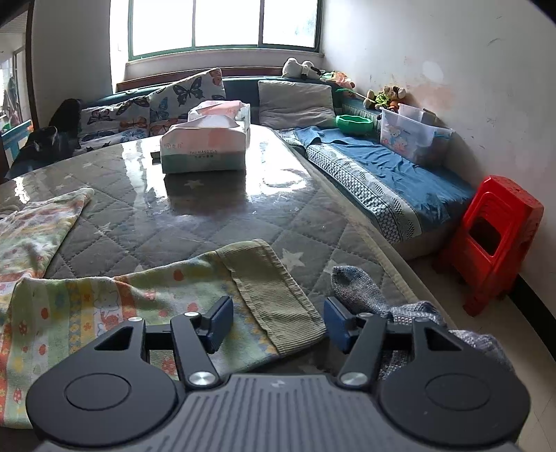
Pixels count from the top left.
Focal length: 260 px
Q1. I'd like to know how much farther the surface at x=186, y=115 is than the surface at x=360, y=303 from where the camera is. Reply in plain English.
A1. The difference in camera distance, the surface at x=186, y=115 minus the surface at x=360, y=303, is 55.3 inches.

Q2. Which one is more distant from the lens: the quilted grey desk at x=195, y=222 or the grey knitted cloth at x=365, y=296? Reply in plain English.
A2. Given the quilted grey desk at x=195, y=222 and the grey knitted cloth at x=365, y=296, the farther one from the lens is the quilted grey desk.

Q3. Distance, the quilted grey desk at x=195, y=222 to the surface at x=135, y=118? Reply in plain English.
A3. A straight line from the quilted grey desk at x=195, y=222 to the surface at x=135, y=118 would be 67.5 inches long.

